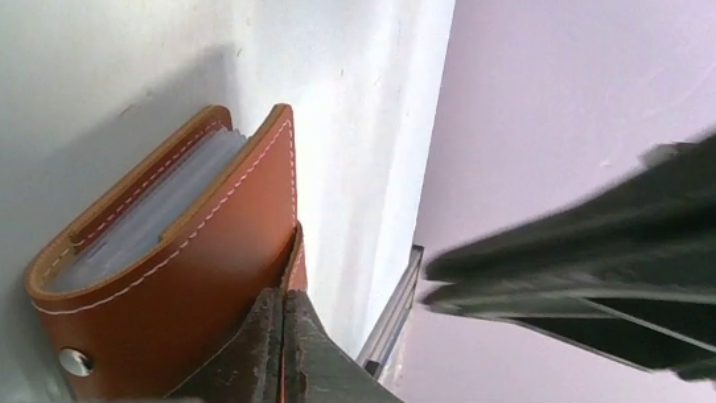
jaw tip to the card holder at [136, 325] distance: 2.1 in
